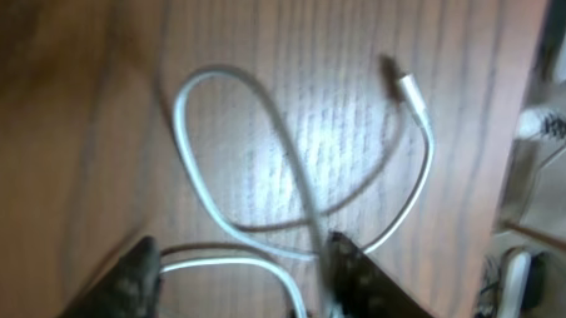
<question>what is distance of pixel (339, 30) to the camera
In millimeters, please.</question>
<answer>The depth is 167 millimeters.</answer>
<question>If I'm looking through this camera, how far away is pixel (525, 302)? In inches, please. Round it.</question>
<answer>It's about 61 inches away.</answer>
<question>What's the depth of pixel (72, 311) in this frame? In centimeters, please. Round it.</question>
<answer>It's about 6 centimeters away.</answer>
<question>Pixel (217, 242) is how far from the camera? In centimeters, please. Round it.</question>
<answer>Approximately 18 centimeters.</answer>
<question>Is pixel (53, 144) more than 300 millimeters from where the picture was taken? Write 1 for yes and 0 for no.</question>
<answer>0</answer>
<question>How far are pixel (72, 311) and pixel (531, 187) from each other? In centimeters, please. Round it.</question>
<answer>approx 159 centimeters</answer>
